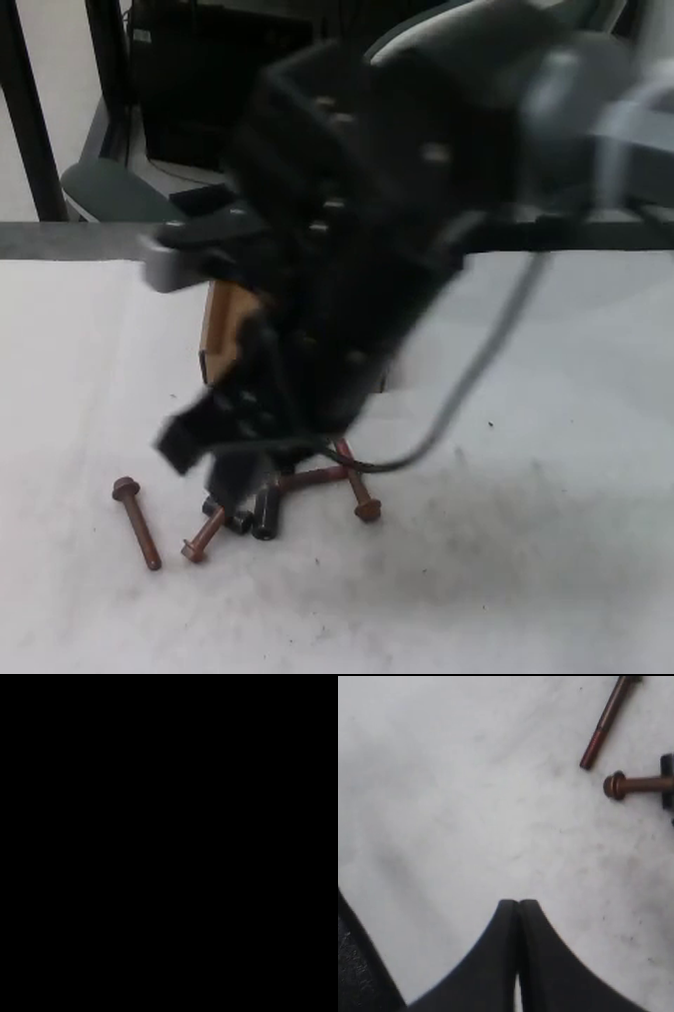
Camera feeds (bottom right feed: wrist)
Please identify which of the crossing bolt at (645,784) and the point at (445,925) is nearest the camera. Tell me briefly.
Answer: Going with the crossing bolt at (645,784).
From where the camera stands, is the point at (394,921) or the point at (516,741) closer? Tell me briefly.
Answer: The point at (516,741), by the look of it.
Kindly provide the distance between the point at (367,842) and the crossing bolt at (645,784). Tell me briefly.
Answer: 257 millimeters
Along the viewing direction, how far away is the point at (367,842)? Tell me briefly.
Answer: I'd estimate 338 millimeters.
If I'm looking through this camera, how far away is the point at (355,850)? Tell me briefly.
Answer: The depth is 345 millimeters.
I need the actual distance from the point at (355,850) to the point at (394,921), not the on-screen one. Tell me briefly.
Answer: I'd say 80 millimeters.
